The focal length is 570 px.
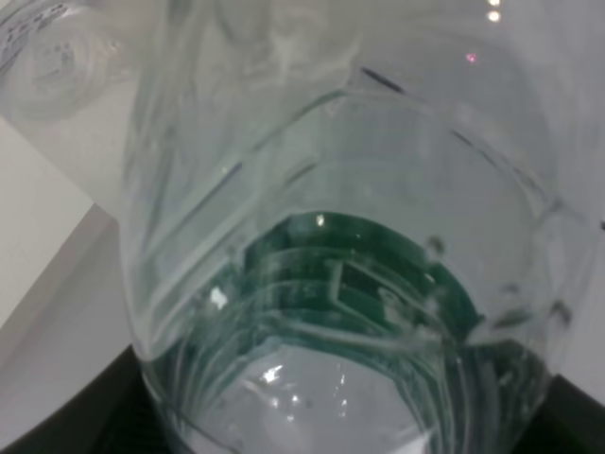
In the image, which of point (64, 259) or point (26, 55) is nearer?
point (26, 55)

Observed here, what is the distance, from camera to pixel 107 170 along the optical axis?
0.288m

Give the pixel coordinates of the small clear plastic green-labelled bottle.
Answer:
[340, 285]

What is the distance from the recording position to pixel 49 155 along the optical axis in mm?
246

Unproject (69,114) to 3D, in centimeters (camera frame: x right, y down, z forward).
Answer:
(-9.6, -4.8, 24.0)

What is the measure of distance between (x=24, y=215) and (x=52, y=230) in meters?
0.028

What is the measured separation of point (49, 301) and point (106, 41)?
0.558 feet

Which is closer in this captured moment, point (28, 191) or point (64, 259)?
point (28, 191)

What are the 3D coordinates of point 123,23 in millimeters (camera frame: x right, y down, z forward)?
(-71, -83, 230)

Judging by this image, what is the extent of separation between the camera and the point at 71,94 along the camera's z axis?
23.2 cm

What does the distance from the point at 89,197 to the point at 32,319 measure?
3.51 inches

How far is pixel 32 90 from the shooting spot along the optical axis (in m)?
0.214

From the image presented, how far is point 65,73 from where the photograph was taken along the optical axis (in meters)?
0.222

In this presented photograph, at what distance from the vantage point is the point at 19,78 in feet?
0.673

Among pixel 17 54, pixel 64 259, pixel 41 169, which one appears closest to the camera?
pixel 17 54

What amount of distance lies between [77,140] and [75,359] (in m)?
0.139

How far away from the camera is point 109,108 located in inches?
10.15

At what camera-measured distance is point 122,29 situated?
9.13 inches
